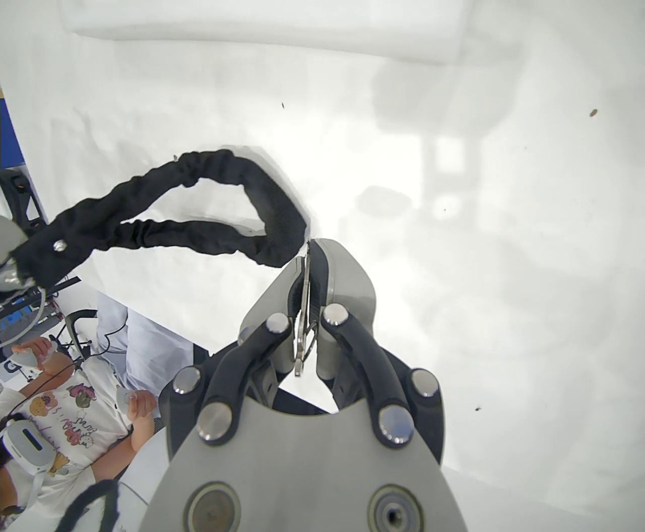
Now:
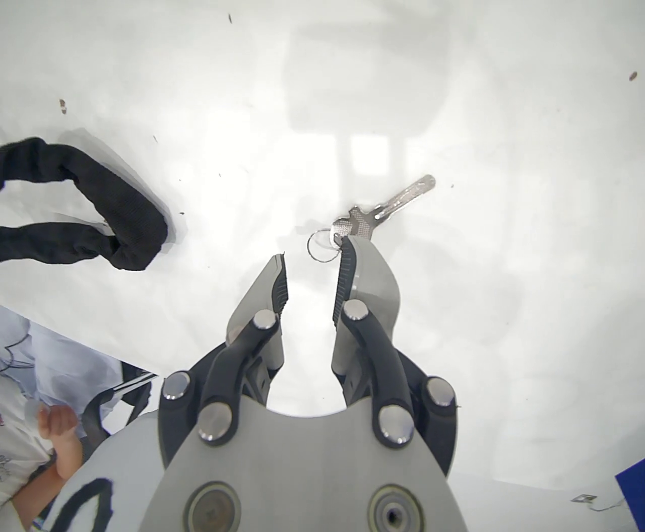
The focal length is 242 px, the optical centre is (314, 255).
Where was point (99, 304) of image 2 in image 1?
[187, 298]
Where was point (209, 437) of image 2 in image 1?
on the gripper
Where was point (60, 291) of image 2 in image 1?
[160, 287]
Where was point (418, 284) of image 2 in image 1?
[428, 289]
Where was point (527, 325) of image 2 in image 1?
[532, 330]
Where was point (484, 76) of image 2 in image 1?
[461, 127]
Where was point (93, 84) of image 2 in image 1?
[196, 145]
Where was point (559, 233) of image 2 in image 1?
[547, 246]
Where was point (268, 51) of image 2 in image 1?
[308, 122]
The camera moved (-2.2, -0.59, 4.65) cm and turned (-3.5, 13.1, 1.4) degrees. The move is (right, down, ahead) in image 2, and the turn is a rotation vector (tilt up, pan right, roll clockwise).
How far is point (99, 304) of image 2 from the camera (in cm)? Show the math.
Match in image 1: (187, 298)
Lens distortion: too large to triangulate
Depth by eye ≈ 25.1 cm
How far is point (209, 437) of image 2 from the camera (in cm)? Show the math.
Match in image 1: it moves with the camera, so can't triangulate
Depth by eye ≈ 5.3 cm
